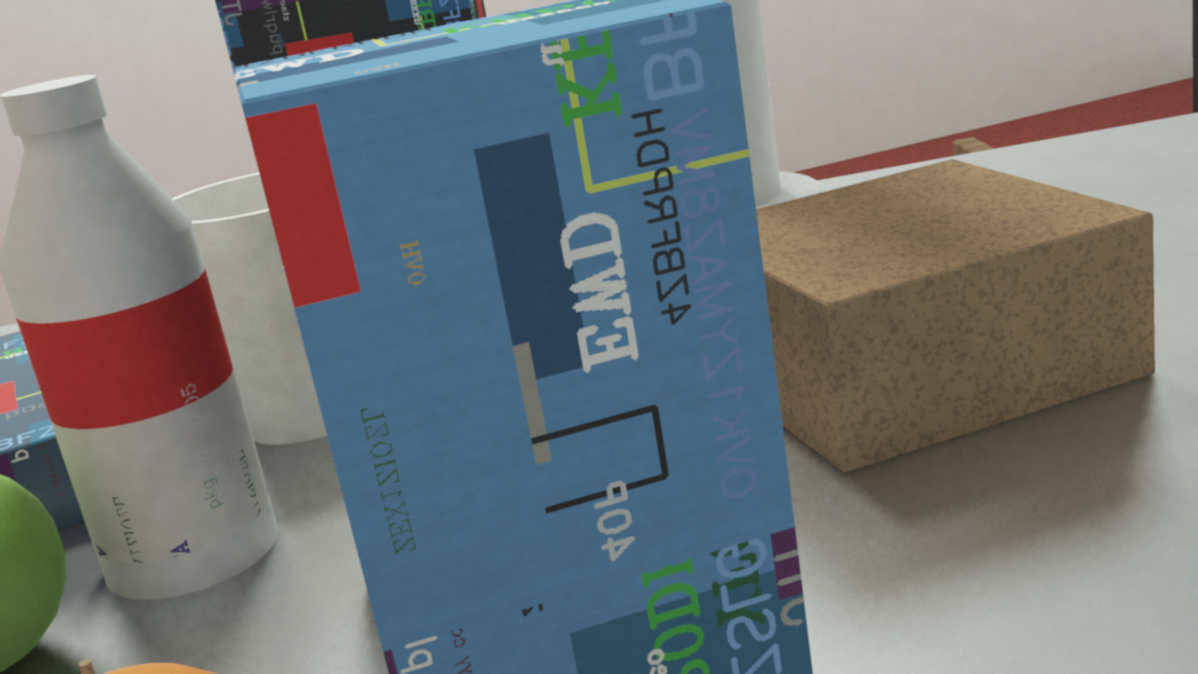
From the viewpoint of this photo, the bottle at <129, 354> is 0.423m away.
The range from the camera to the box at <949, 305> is 0.451m.
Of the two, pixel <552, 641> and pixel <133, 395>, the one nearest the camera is pixel <552, 641>.
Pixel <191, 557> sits 0.449m from the camera.
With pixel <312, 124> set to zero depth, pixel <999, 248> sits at 0.208m.
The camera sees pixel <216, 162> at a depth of 3.691m.
